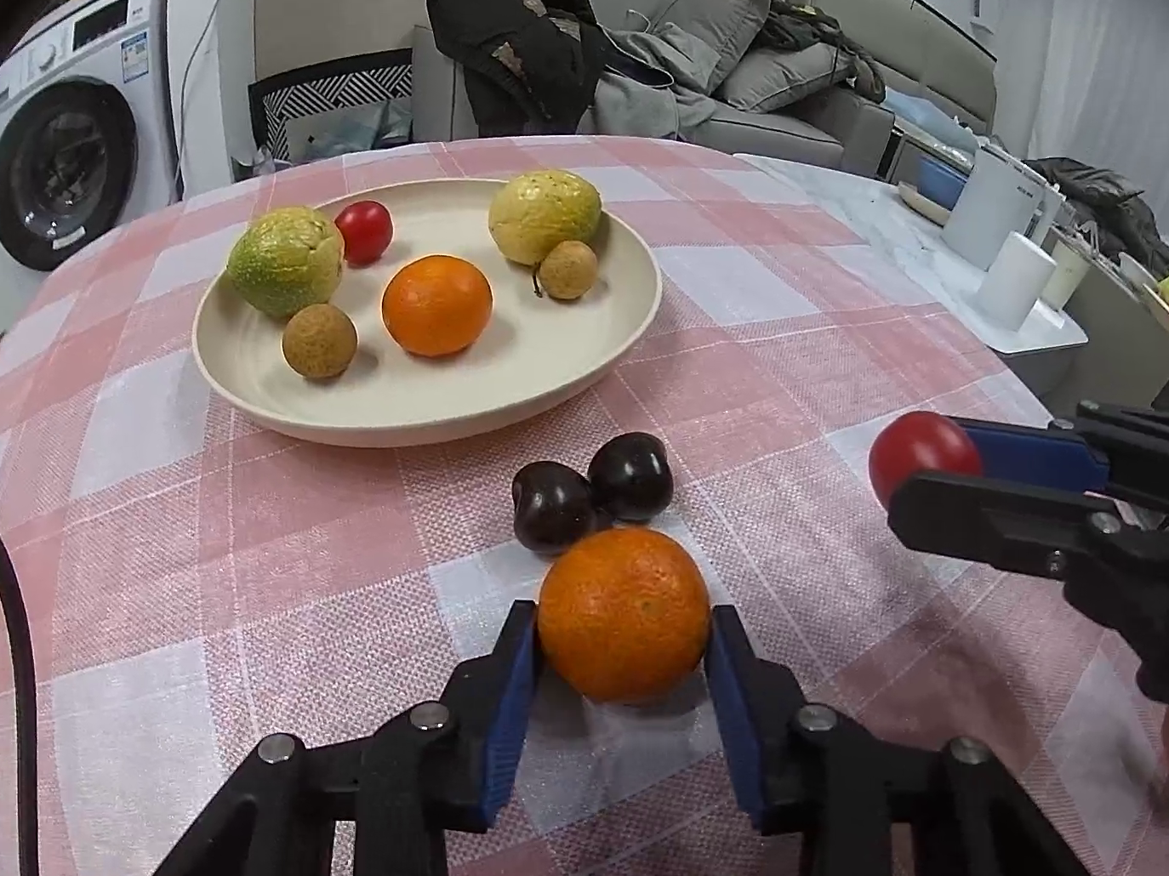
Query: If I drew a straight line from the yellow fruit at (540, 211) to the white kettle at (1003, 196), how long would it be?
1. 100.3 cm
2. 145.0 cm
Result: 1. 100.3 cm
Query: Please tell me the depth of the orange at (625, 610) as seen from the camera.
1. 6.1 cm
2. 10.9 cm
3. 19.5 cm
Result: 2. 10.9 cm
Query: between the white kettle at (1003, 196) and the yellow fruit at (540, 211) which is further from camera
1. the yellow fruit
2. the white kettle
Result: 2. the white kettle
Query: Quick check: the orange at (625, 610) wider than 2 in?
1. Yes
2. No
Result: 2. No
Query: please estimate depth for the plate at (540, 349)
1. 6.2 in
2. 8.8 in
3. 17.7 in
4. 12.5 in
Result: 2. 8.8 in
